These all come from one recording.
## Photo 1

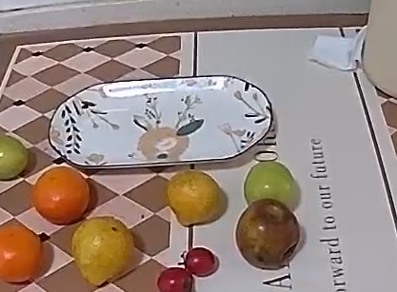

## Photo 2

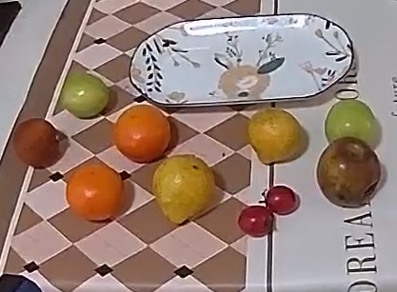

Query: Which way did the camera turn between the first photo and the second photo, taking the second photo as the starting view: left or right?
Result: right
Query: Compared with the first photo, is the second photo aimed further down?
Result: yes
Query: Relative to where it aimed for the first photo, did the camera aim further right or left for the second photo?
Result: left
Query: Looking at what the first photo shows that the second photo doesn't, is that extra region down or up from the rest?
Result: up
